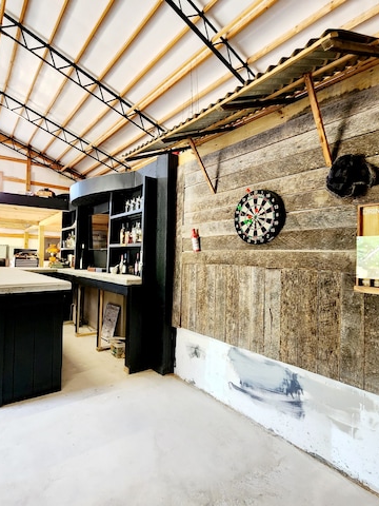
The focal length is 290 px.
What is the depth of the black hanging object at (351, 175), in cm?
167.0
